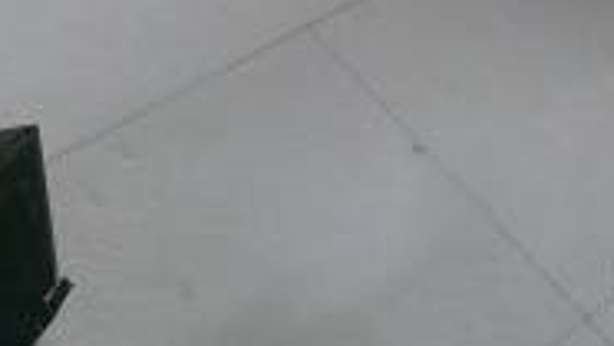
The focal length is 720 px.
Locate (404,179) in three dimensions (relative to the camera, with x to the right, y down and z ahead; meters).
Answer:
(0.021, 0.002, 0.155)

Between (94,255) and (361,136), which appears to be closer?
(94,255)

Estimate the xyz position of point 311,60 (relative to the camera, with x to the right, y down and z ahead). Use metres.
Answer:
(0.001, -0.026, 0.172)

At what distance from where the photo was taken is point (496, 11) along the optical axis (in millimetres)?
184

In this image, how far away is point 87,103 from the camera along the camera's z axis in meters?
0.160

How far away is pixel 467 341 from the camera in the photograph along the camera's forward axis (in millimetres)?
135

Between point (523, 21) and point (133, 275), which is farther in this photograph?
point (523, 21)

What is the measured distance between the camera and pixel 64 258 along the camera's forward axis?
0.138 m

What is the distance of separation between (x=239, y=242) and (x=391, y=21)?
0.235 ft

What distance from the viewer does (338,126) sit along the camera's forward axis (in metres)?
0.161

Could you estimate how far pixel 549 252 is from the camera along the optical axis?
0.481 feet

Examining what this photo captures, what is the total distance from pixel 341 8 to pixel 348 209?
0.058 meters

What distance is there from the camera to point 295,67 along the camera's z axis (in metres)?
0.170

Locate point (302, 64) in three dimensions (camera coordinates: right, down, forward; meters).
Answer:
(-0.001, -0.025, 0.171)

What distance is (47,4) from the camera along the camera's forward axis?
17.6 cm

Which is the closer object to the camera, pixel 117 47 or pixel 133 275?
pixel 133 275

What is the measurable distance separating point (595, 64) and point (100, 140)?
0.118 m

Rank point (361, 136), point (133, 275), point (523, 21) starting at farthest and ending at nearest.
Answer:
point (523, 21) > point (361, 136) > point (133, 275)

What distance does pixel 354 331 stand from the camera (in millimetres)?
134

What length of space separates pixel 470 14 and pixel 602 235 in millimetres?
65

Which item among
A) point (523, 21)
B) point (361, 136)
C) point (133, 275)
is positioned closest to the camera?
point (133, 275)

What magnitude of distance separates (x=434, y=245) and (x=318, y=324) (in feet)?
0.098

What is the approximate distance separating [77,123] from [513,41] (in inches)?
4.14
